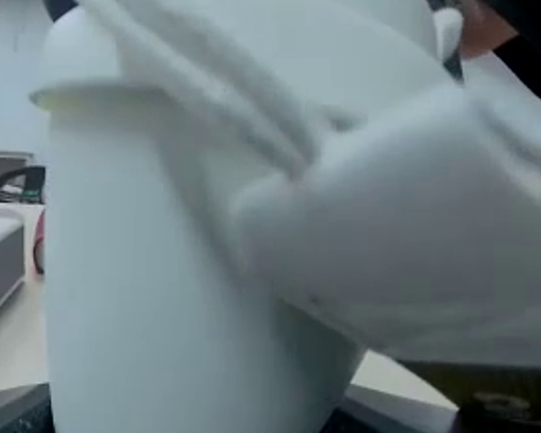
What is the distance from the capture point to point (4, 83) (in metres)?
2.664

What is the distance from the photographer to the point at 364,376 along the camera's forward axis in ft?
0.967

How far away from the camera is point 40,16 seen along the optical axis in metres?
2.624

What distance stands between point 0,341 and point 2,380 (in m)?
0.050

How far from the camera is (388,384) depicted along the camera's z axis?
0.289 m

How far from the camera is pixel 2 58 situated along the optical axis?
2.623 m

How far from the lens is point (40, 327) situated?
201 mm

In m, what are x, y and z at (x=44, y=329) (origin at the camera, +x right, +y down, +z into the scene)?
(-0.198, 0.102, 0.202)

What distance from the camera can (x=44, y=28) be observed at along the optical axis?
8.696 feet

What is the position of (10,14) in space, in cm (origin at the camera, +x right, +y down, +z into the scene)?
(-315.7, -285.2, 255.8)

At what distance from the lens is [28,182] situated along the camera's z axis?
2.255 meters
